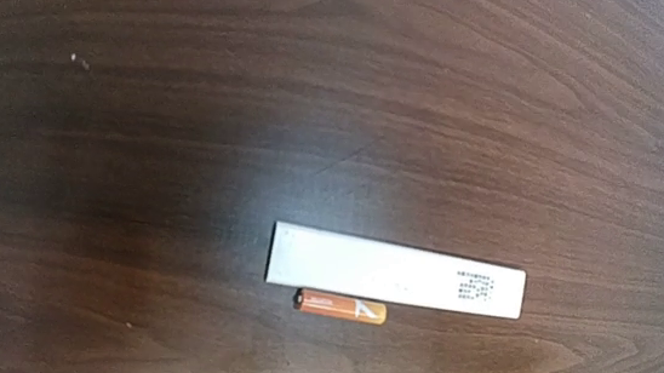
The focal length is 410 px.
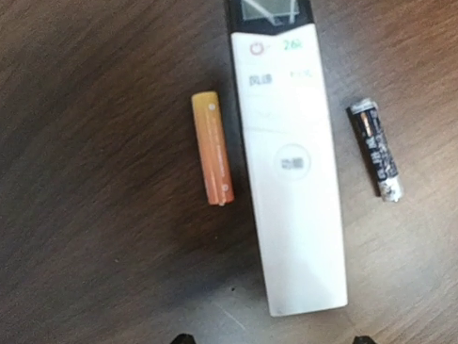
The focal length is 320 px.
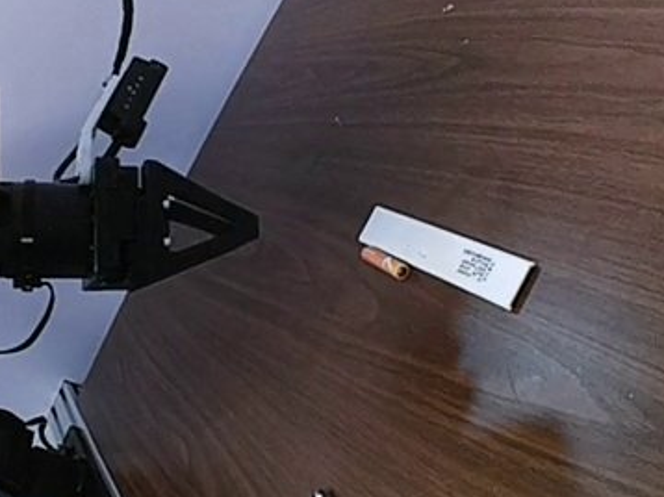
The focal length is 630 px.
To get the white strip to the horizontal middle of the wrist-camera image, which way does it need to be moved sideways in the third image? left
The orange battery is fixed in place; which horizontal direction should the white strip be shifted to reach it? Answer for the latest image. left
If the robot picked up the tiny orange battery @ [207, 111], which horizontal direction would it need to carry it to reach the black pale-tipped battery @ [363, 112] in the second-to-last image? right
